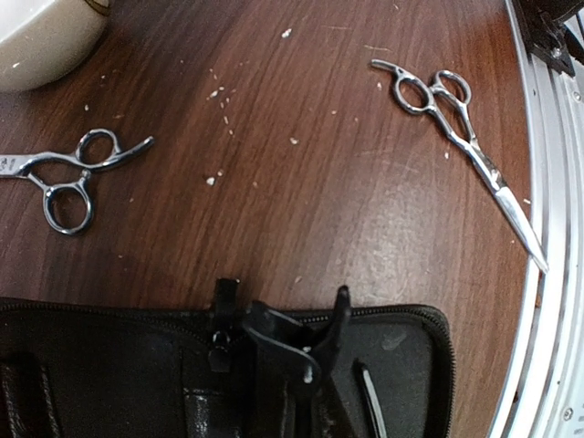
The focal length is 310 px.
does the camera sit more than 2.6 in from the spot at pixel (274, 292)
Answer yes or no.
Yes

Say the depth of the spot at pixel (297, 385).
The spot at pixel (297, 385) sits about 2.7 in away.

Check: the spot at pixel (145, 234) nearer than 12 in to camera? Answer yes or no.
Yes

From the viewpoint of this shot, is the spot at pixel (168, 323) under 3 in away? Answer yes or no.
No

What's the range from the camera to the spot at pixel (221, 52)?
Somewhere near 6.0 in.

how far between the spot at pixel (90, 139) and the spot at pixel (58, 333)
roughly 3.9 in

